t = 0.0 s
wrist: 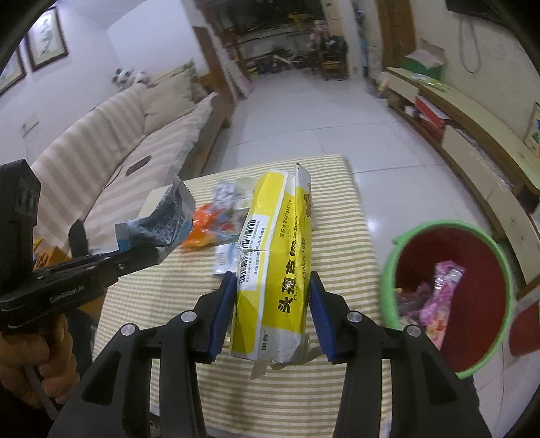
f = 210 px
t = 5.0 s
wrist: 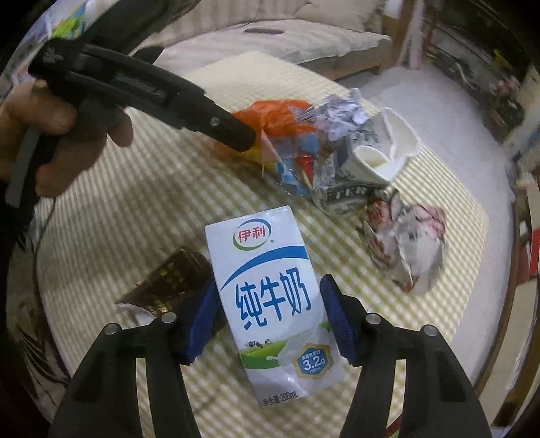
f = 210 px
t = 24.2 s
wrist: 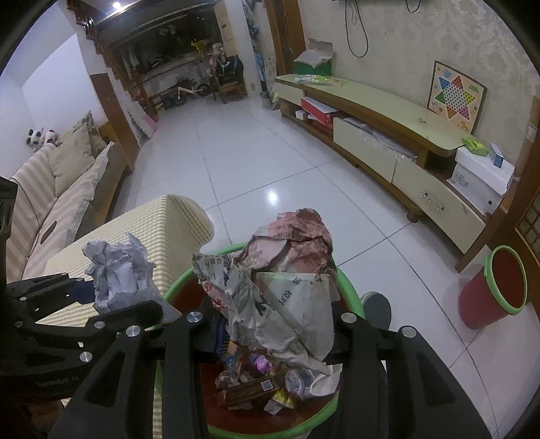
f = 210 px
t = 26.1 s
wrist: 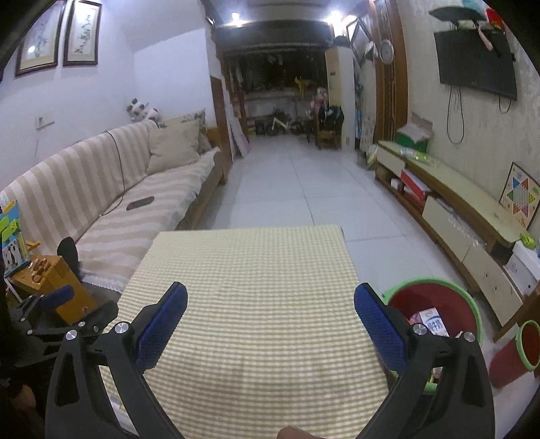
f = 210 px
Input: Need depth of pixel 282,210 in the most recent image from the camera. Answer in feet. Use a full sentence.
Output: Seen from the camera, pixel 282,210 in the most recent image lies at a depth of 5.1 ft.
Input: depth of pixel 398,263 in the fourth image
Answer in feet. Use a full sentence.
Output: The camera is separated from pixel 398,263 in the fourth image by 3.2 ft.
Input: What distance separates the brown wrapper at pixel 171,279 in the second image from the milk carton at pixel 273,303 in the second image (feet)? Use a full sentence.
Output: The estimated distance from the milk carton at pixel 273,303 in the second image to the brown wrapper at pixel 171,279 in the second image is 0.2 ft.
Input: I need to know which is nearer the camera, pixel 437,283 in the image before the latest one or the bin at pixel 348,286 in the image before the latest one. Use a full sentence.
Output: Of pixel 437,283 in the image before the latest one and the bin at pixel 348,286 in the image before the latest one, the one in front from the camera's view is the bin at pixel 348,286 in the image before the latest one.
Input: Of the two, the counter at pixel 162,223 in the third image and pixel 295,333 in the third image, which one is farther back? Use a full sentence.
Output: Out of the counter at pixel 162,223 in the third image and pixel 295,333 in the third image, the one further from the camera is the counter at pixel 162,223 in the third image.
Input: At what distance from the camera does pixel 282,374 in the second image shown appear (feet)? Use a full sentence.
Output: Pixel 282,374 in the second image shown has a depth from the camera of 0.3 ft.
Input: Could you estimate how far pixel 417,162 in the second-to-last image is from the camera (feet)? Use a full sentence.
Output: Pixel 417,162 in the second-to-last image has a depth from the camera of 2.2 ft.
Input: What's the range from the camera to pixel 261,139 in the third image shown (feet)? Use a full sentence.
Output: In camera coordinates, pixel 261,139 in the third image shown has a depth of 5.0 ft.
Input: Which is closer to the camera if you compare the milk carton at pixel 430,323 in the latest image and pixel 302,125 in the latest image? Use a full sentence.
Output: From the camera's viewpoint, the closer of the milk carton at pixel 430,323 in the latest image and pixel 302,125 in the latest image is the milk carton at pixel 430,323 in the latest image.
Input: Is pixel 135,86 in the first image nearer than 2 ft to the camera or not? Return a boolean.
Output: false
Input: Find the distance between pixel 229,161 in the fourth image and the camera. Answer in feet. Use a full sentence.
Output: Seen from the camera, pixel 229,161 in the fourth image lies at a depth of 7.9 ft.
